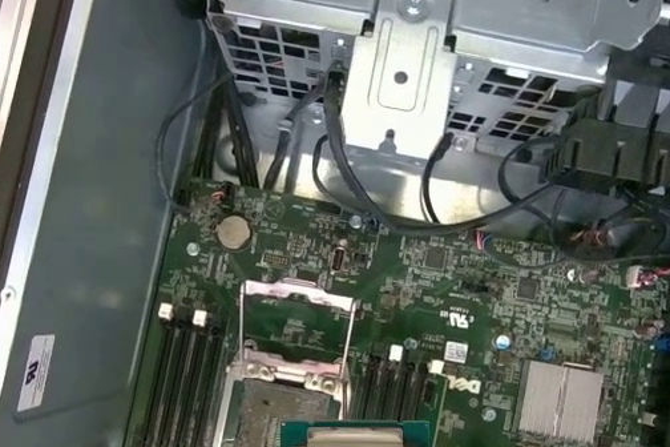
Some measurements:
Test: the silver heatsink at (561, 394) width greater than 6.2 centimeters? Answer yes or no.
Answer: No.
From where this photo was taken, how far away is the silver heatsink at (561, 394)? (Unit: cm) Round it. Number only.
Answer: 31
